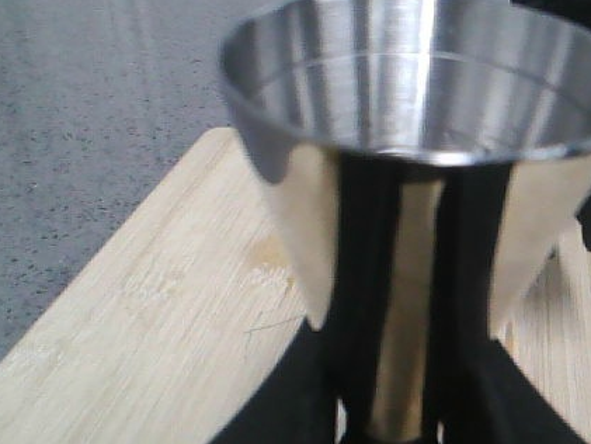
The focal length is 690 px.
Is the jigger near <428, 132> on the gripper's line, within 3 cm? No
